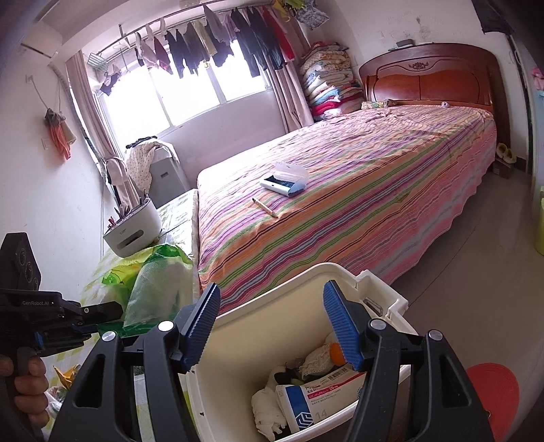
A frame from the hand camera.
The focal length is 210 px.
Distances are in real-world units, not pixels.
The estimated distance from the spot at (355,85) to the spot at (265,114) is 132 centimeters.
The distance from the spot at (107,306) to the spot at (158,95) is 299 centimeters.
Weighing the spot at (158,95) against the spot at (101,174) for camera distance, the nearer is the spot at (101,174).
Between the spot at (450,256) and the spot at (265,114), the one more in the foreground is the spot at (450,256).
Subtracting the depth of the spot at (174,301) from that of the spot at (355,85) gives 189 centimeters.
